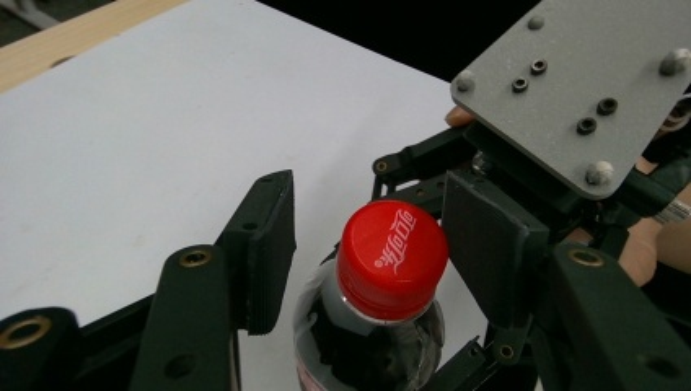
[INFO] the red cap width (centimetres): 3.1
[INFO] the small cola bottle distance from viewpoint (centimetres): 11.7
